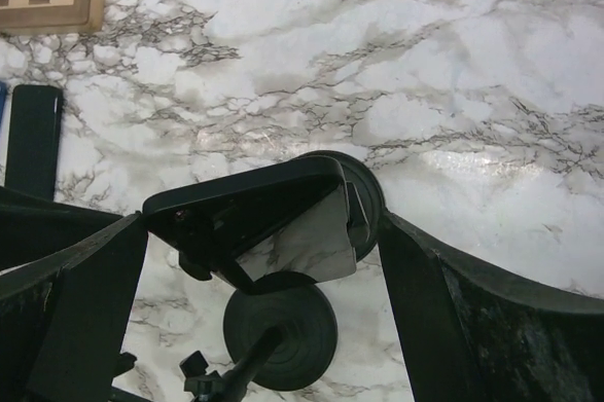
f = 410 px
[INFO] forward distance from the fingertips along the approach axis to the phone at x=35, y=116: 27.8 centimeters
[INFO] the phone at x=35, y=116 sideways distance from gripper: left: 28.1 centimeters
